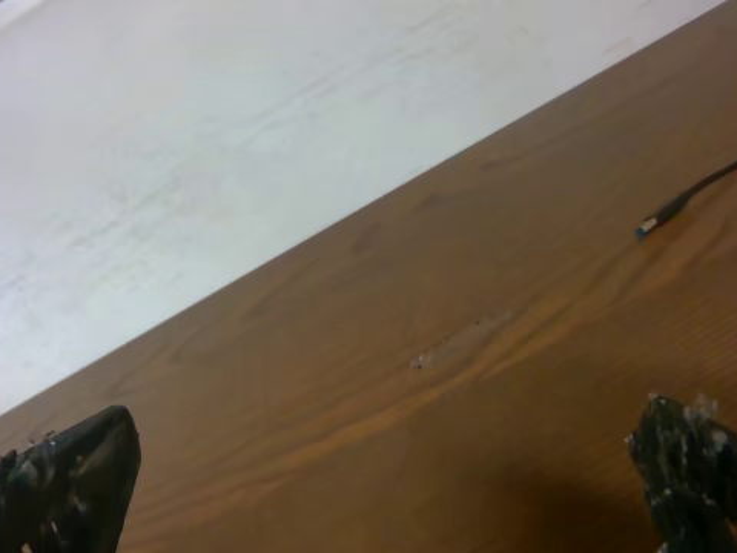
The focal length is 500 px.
depth to the spot at pixel (547, 298) (centimetres)	35
farther from camera (the spot at pixel (684, 480) vs the spot at pixel (264, 211))	spot at pixel (264, 211)
closer to camera (the spot at pixel (338, 527) vs the spot at pixel (65, 36))	spot at pixel (338, 527)
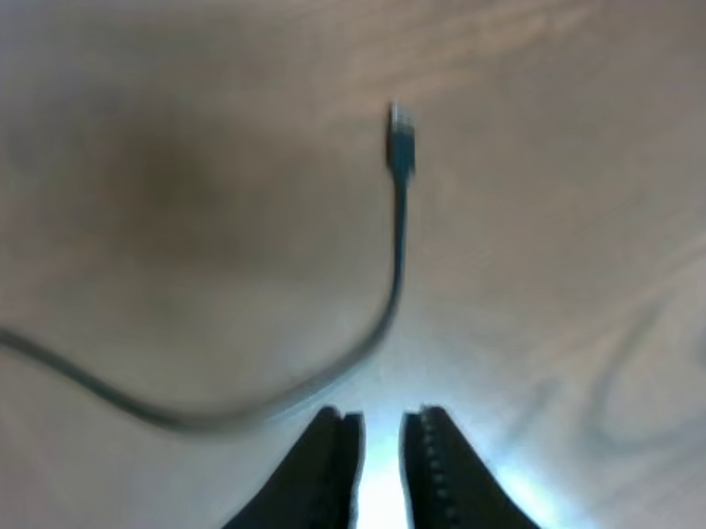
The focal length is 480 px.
depth to the spot at pixel (408, 369) (centimetres)	26
closer to camera (the spot at pixel (446, 62) vs the spot at pixel (53, 262))	spot at pixel (53, 262)
